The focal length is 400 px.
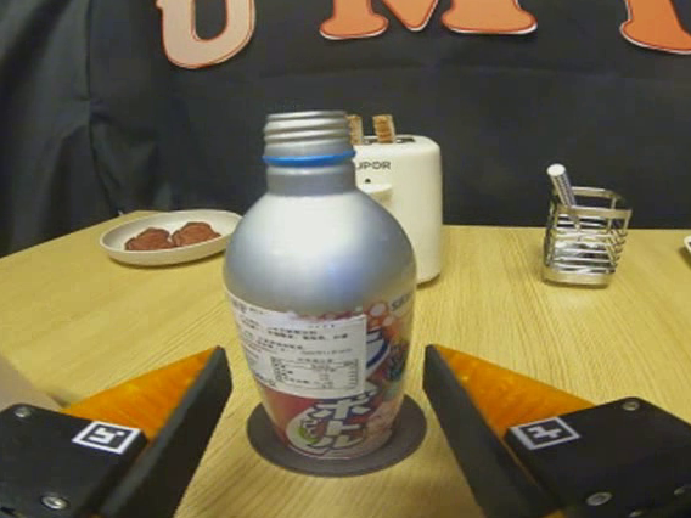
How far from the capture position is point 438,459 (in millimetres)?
198

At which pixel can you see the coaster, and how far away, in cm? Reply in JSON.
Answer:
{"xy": [270, 443], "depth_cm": 20.7}

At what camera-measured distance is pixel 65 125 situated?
0.689 metres

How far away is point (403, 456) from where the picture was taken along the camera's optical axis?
0.198 meters

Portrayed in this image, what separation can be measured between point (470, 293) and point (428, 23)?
542 millimetres

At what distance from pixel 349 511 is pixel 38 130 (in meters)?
0.950

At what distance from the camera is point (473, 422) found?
0.107 metres

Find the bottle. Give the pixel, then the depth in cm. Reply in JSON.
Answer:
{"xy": [320, 277], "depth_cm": 13.0}

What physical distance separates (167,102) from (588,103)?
2.969 feet

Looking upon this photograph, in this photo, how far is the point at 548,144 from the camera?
2.031ft

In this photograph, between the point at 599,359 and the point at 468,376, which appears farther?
the point at 599,359

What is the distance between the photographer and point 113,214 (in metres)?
0.832

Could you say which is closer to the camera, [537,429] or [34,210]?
[537,429]

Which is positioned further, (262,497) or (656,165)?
(656,165)

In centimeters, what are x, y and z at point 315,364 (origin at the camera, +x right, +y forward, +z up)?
(-1.1, 14.6, -4.6)

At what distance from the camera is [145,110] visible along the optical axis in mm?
792

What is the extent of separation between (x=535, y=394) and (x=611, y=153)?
68.4 centimetres

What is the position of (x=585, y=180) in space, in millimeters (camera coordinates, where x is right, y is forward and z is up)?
(445, 623, 151)

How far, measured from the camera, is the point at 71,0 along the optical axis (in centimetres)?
59.6
